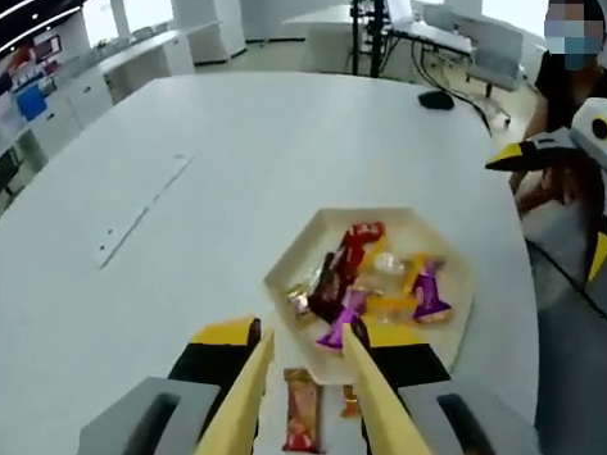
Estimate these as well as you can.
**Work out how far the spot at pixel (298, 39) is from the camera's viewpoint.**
I'd estimate 381.9 centimeters.

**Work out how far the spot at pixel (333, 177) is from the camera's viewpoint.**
I'd estimate 40.3 centimeters.

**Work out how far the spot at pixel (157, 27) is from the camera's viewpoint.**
I'd estimate 335.1 centimeters.

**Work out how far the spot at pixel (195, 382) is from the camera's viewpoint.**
I'd estimate 6.5 centimeters.

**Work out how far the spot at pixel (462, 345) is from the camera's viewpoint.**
I'd estimate 22.7 centimeters.

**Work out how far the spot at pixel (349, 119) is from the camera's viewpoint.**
I'd estimate 51.7 centimeters.

